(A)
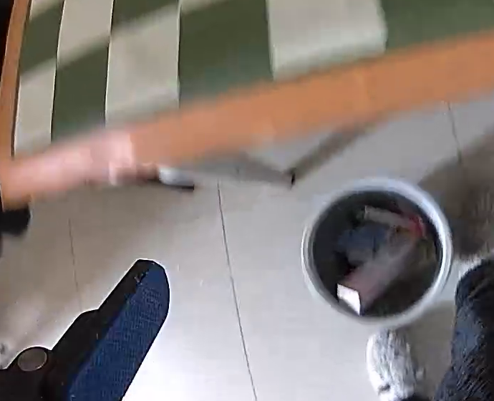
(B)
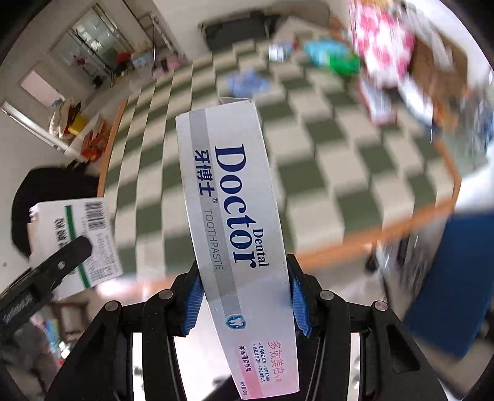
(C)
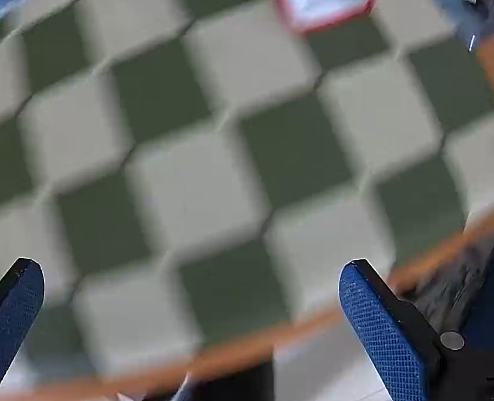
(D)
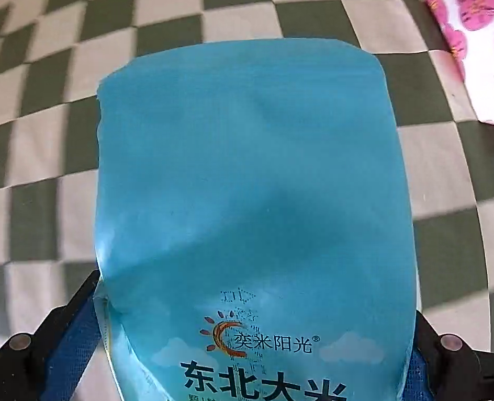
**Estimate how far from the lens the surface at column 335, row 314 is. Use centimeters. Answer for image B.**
About 6.2 centimetres

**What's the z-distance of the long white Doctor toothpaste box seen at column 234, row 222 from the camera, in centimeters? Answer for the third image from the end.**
About 9.6 centimetres

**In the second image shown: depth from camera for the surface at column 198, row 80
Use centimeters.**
About 45.3 centimetres

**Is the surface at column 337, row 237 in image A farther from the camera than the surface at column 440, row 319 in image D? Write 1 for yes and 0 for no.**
1

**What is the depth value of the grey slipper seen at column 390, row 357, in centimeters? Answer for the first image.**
About 86.8 centimetres

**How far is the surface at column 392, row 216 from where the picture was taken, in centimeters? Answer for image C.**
About 24.6 centimetres

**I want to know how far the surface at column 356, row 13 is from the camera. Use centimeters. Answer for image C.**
About 25.6 centimetres

